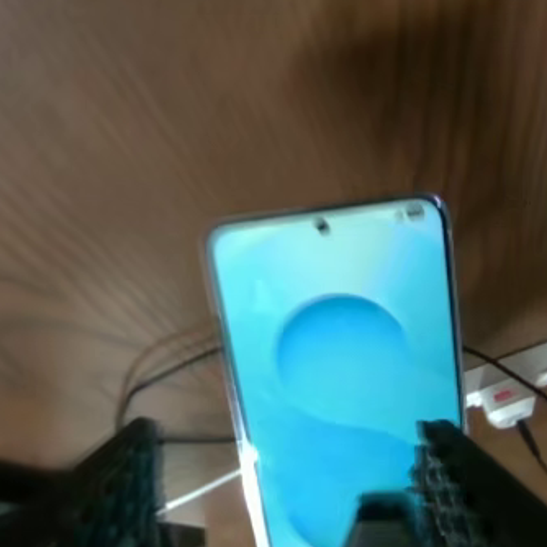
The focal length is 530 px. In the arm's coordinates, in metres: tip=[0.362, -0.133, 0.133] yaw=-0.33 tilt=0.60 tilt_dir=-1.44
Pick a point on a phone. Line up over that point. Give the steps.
Phone: pixel (333, 277)
Going straight down, the gripper lands at: (161, 14)
Offset right in the image ~ 0.030 m
Offset up in the image ~ -0.032 m
Image right, in the arm's axes = (cos(yaw), sin(yaw)) = (cos(-0.33), sin(-0.33)) = (0.946, -0.324)
Image up, in the arm's axes = (-sin(yaw), cos(yaw)) = (0.324, 0.946)
Move = offset right * image right + offset up * image up = 0.030 * (0.946, -0.324) + (-0.032) * (0.324, 0.946) = (0.018, -0.040) m
Target = tip + move = (0.362, -0.133) + (0.018, -0.040) = (0.380, -0.173) m
Distance to move = sqrt(0.018**2 + (-0.040)**2) = 0.044 m
Lined up to begin with (within 0.02 m)? 0.044 >= 0.02, so no
